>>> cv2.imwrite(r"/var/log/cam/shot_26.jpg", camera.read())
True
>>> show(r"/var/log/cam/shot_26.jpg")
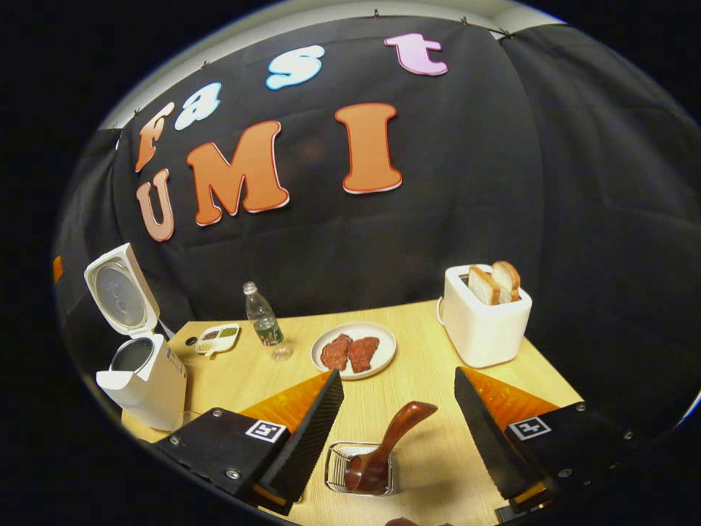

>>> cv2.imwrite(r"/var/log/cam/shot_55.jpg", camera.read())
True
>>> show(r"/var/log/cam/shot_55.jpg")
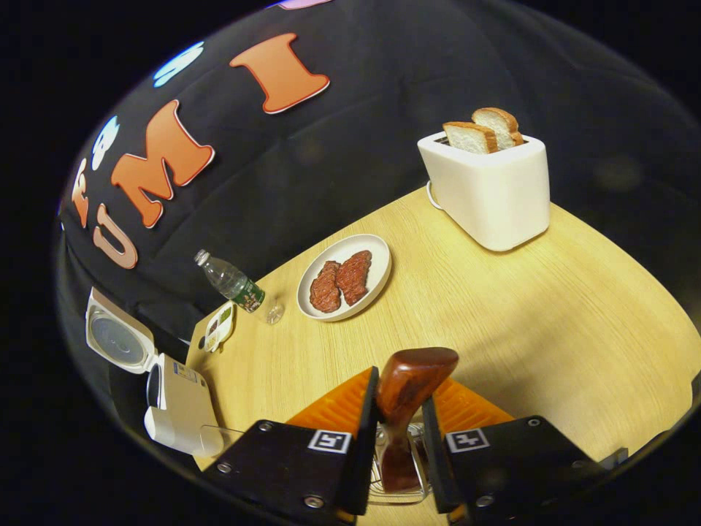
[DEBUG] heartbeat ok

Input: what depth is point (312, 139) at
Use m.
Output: The camera is separated from point (312, 139) by 0.438 m.
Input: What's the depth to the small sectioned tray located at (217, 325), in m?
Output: The small sectioned tray located at (217, 325) appears at a camera distance of 0.596 m.
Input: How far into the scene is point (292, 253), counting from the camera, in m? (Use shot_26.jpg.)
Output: Seen from the camera, point (292, 253) lies at a depth of 0.664 m.
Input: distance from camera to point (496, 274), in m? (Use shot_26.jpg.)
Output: Point (496, 274) sits 0.357 m from the camera.
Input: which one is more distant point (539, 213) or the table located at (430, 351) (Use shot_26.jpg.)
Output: When point (539, 213) and the table located at (430, 351) are compared by camera distance, the farther is point (539, 213).
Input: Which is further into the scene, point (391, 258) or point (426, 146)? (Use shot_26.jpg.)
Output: Of point (391, 258) and point (426, 146), the one with the larger depth is point (391, 258).
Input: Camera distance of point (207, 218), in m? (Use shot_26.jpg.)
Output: Point (207, 218) lies at roughly 0.638 m from the camera.
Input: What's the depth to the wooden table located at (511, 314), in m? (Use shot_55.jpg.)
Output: The z-distance from the camera to the wooden table located at (511, 314) is 0.211 m.
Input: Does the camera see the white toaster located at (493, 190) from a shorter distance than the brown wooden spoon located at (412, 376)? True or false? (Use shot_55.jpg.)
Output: false
